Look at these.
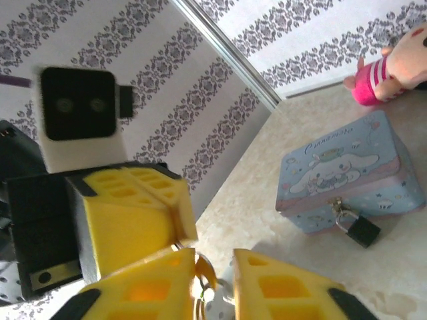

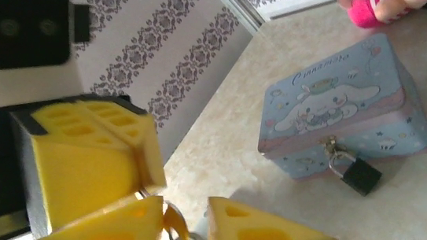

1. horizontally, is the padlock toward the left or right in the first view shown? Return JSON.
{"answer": "right"}
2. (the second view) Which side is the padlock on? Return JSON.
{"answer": "right"}
